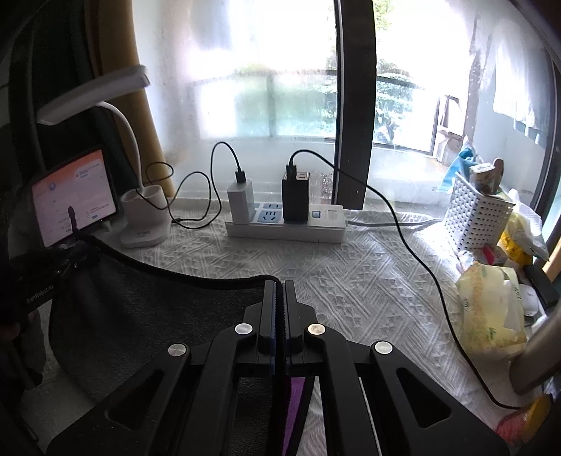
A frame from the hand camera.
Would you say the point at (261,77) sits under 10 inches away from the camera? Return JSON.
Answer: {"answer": false}
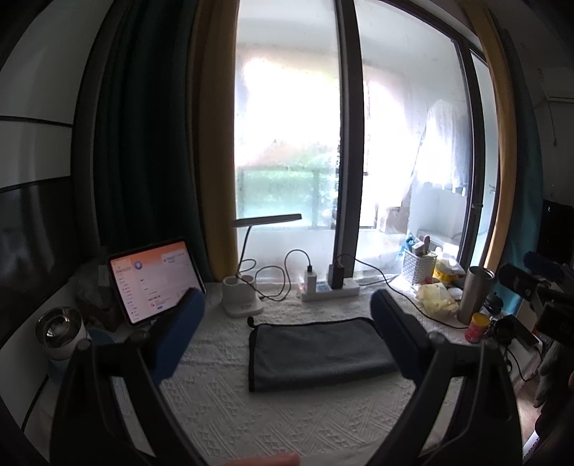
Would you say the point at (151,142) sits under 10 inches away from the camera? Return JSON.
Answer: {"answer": false}
